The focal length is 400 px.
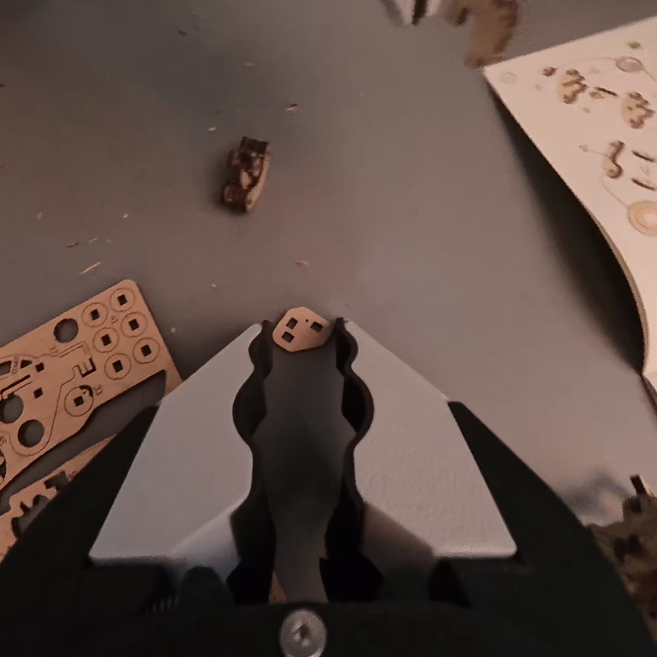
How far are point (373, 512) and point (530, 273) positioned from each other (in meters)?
0.130

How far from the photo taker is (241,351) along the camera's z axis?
112mm

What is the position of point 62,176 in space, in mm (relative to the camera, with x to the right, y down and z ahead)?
(-121, -67, 180)

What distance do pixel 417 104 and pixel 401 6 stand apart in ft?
0.308

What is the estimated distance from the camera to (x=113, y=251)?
0.168 meters

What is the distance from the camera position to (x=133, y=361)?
14.9 centimetres

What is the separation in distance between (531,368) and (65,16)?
0.277 metres

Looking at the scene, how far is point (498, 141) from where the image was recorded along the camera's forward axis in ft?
0.599

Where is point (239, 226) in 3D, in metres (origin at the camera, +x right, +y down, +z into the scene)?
(-0.039, -0.042, 0.171)

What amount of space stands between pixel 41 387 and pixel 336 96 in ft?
0.579

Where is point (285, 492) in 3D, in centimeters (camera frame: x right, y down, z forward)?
(-1.6, 6.0, 13.8)

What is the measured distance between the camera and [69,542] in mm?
60

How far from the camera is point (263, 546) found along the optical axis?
5.19 inches

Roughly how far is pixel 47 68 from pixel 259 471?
9.20 inches

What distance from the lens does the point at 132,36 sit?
204 mm

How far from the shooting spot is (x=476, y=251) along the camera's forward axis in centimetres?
16.7

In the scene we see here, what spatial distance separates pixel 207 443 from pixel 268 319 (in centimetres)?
8.3

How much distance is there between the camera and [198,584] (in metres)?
0.055
